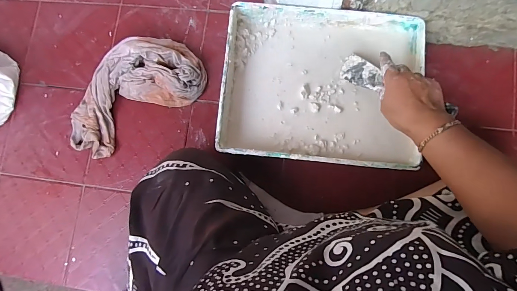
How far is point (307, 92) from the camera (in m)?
0.503
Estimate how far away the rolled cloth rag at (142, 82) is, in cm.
59.5
